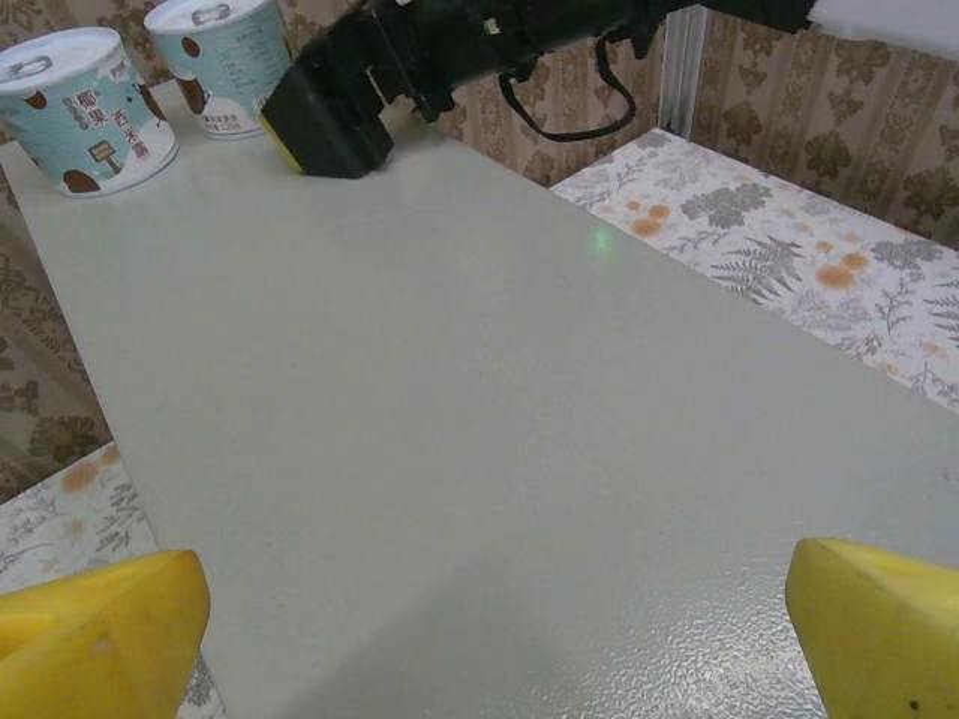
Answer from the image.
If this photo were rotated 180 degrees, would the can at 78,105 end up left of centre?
No.
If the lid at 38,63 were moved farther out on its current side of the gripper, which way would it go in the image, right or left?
Left.
